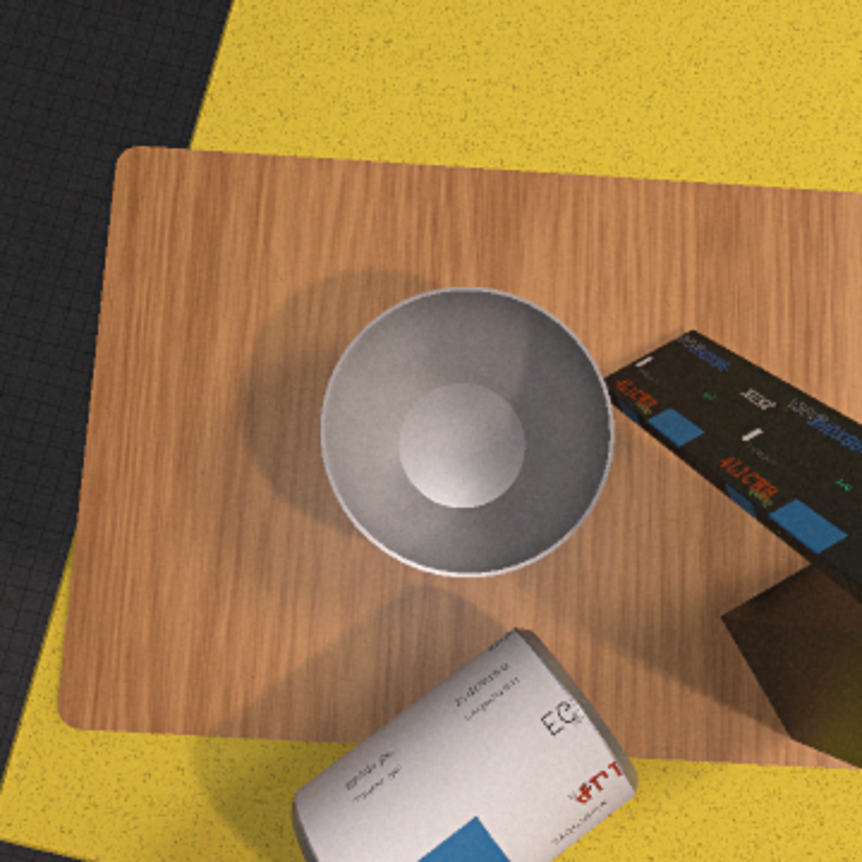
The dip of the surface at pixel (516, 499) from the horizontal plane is 33°.
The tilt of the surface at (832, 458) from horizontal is 55°.
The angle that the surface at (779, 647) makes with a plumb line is 0°.
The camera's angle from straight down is 8°.
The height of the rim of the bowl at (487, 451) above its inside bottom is 4.6 centimetres.
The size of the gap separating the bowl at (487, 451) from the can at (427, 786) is 2.2 centimetres.
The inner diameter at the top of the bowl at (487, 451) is 10.8 centimetres.
